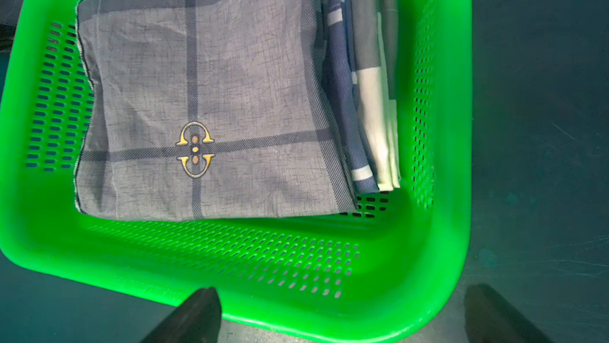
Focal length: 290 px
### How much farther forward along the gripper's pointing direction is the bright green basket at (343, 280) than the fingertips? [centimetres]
6.5 centimetres.

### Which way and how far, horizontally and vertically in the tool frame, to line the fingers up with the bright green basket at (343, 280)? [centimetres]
Right: 0.5 centimetres, down: 6.0 centimetres.

